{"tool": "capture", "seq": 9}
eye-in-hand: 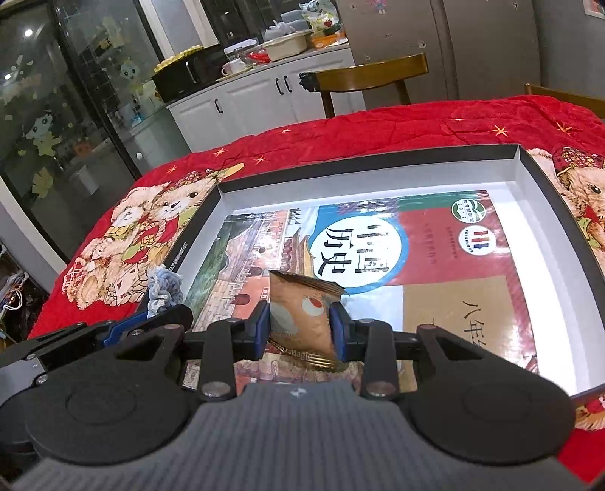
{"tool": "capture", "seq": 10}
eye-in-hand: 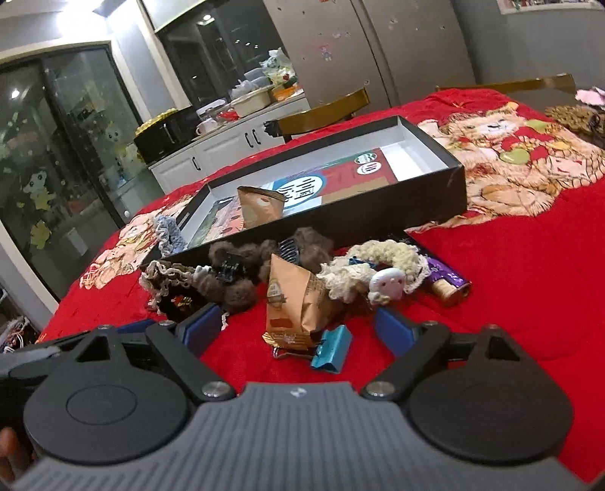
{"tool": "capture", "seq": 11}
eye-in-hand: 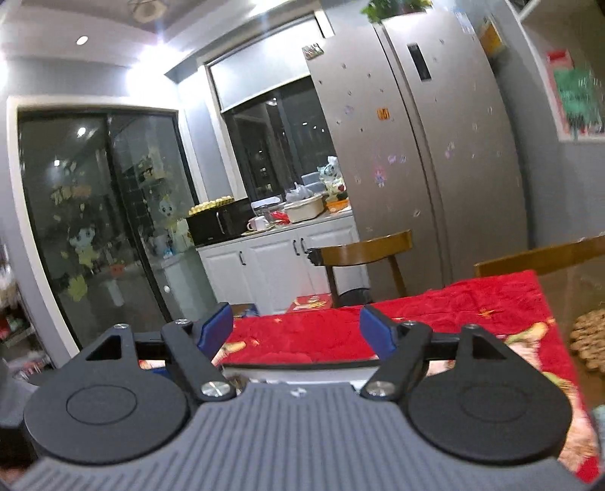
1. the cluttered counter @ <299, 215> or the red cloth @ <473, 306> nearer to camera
The red cloth.
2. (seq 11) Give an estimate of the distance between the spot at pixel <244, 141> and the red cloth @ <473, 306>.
2.38 metres.
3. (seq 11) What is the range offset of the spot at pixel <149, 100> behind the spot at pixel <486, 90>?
1.00 metres.
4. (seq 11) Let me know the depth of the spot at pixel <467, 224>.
1.22 metres.
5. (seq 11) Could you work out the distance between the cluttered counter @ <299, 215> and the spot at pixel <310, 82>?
1.13 metres.
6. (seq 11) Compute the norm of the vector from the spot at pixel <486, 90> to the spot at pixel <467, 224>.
0.69 metres.
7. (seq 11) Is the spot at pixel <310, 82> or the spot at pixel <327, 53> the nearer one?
The spot at pixel <327, 53>.
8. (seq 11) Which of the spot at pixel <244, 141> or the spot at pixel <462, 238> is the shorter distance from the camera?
The spot at pixel <462, 238>.
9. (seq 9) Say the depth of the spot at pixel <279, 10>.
1.53 metres.
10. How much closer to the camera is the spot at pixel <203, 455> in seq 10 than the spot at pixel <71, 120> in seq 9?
1.13 metres.
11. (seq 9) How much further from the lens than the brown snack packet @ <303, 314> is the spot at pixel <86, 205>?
1.21 metres.
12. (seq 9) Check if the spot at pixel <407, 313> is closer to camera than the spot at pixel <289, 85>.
Yes.
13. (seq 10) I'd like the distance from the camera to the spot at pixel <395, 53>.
1.11 metres.
